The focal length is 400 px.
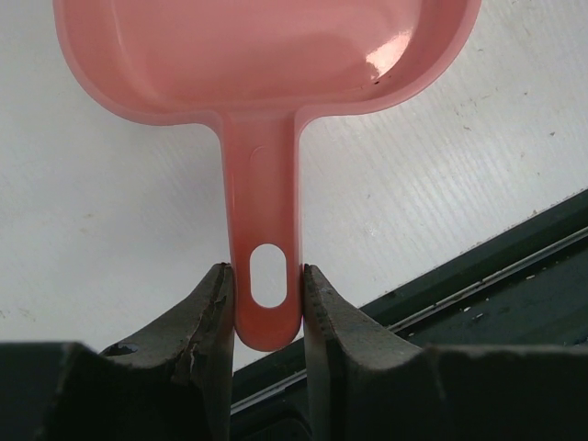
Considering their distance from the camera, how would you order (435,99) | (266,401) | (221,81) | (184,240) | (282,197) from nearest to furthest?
(282,197), (221,81), (435,99), (184,240), (266,401)

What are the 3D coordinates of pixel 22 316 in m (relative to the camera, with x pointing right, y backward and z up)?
(-0.191, -0.271, -0.068)

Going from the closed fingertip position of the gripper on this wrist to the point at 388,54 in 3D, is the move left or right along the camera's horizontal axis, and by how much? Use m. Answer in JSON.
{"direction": "right", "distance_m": 0.040}

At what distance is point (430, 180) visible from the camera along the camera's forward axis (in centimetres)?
24.2

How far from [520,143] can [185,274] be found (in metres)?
0.22

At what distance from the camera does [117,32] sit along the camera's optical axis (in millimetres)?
145

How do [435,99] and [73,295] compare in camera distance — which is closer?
[435,99]

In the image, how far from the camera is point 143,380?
0.04m

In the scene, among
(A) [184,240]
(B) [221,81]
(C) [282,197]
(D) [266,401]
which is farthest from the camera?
(D) [266,401]

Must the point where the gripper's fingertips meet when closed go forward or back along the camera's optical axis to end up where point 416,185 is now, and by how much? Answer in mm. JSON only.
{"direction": "forward", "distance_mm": 94}

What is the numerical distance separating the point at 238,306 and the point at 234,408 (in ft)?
0.66

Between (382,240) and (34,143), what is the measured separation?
224 millimetres

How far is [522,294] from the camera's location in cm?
26.7

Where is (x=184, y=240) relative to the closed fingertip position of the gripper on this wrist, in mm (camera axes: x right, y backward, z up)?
(-64, -105, 8)

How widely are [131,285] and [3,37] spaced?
0.544 ft

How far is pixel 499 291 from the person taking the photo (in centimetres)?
26.7

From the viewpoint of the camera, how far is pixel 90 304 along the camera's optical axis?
0.27 m

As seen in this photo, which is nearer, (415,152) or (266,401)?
(415,152)

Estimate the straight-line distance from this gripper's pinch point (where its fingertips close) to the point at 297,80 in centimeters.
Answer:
7.4

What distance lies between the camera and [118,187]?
0.805ft

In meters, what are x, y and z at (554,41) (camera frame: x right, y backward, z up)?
(0.142, -0.221, 0.097)

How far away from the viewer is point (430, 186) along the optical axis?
24.3 cm

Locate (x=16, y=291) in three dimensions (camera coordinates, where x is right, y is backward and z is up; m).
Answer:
(-0.191, -0.266, -0.049)

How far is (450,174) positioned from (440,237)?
0.131 ft

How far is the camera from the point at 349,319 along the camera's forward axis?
0.09 metres

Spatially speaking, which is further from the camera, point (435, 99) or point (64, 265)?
point (64, 265)

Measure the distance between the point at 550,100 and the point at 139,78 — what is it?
0.719ft
